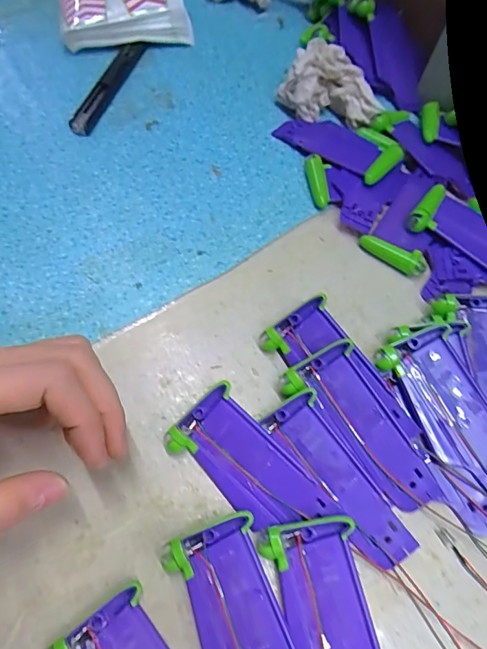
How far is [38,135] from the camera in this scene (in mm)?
303

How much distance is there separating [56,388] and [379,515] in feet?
0.52

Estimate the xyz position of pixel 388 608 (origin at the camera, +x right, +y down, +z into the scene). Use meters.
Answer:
(0.067, 0.132, 0.194)

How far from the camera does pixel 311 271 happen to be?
0.27 m

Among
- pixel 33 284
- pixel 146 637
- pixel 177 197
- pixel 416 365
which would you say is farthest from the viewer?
pixel 177 197

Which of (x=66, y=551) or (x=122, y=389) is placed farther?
(x=122, y=389)

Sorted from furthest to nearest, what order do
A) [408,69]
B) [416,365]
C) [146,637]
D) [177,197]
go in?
[408,69]
[177,197]
[416,365]
[146,637]

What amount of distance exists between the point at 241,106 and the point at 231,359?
212 millimetres

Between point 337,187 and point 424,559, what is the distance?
226mm

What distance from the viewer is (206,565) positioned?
19.1 centimetres

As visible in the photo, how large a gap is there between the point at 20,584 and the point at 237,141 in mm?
299

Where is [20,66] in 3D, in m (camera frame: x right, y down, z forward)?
(-0.175, -0.204, 0.330)

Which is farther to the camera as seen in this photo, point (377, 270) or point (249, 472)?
point (377, 270)

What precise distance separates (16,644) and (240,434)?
129 millimetres

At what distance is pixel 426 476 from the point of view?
0.21 meters

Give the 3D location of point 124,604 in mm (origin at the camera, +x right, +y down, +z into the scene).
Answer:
(-52, 123, 184)

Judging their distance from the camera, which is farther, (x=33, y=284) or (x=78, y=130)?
(x=78, y=130)

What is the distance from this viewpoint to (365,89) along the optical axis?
315 millimetres

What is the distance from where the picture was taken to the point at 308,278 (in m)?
0.27

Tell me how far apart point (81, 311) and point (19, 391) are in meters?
0.09

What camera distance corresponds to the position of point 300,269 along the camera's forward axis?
10.63 inches

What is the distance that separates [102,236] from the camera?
0.884 ft

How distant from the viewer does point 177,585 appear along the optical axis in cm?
19.4
